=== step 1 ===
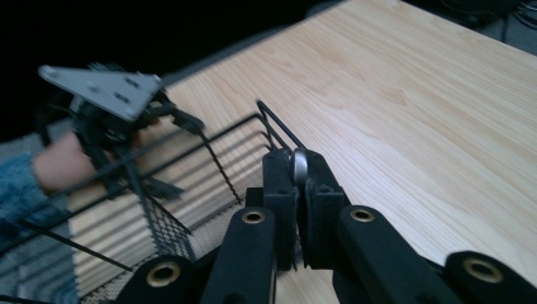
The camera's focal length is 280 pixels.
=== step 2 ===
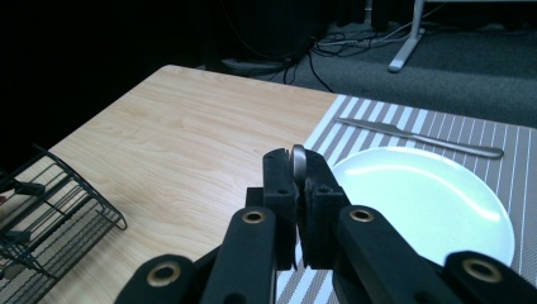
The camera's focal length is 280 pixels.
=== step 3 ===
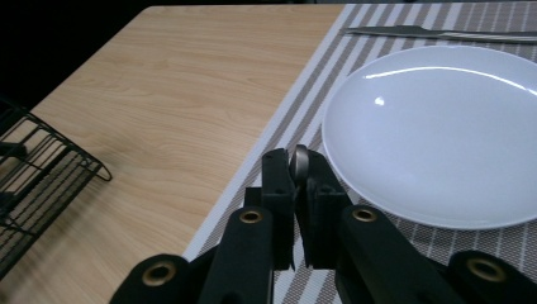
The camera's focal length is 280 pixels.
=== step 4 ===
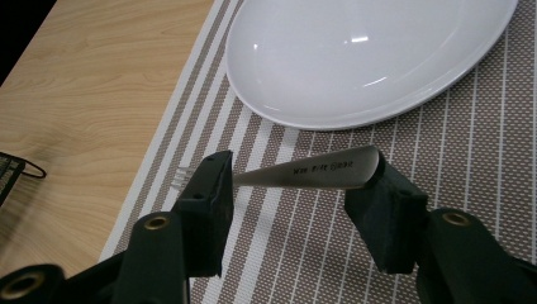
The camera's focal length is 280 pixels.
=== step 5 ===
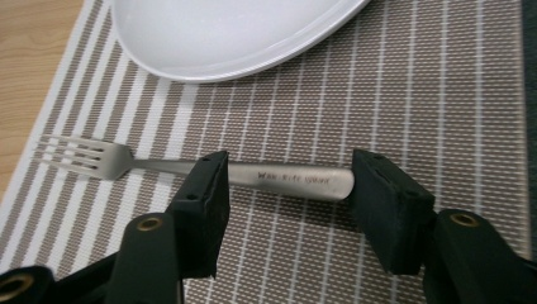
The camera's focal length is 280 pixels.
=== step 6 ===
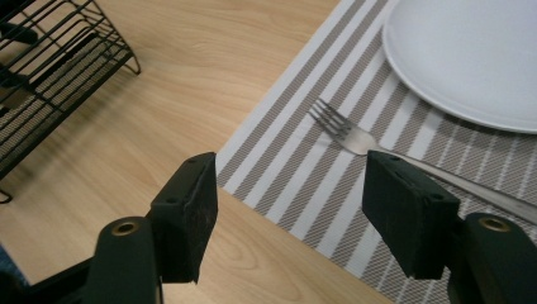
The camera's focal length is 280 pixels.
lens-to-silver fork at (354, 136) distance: 23.0 centimeters
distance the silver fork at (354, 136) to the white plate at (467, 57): 12.9 centimeters
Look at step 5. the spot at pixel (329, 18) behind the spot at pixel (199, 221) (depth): 5.8 centimeters
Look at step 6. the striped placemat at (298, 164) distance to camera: 23.1 centimeters
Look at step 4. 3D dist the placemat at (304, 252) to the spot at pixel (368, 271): 3.7 centimeters
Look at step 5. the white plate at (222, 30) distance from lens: 17.0 centimeters
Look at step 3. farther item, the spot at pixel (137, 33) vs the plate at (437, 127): the spot at pixel (137, 33)
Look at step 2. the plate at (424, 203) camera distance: 33.1 centimeters
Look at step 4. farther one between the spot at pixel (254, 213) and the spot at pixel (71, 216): the spot at pixel (71, 216)
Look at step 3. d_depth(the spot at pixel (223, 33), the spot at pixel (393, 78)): 18.0 centimeters
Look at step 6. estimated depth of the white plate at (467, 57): 24.4 centimeters
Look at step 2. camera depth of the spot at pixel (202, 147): 48.4 centimeters
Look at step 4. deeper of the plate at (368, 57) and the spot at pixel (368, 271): the plate at (368, 57)
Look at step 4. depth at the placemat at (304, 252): 16.5 centimeters
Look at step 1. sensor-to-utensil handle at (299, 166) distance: 9.1 centimeters
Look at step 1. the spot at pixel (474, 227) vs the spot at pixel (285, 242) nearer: the spot at pixel (285, 242)
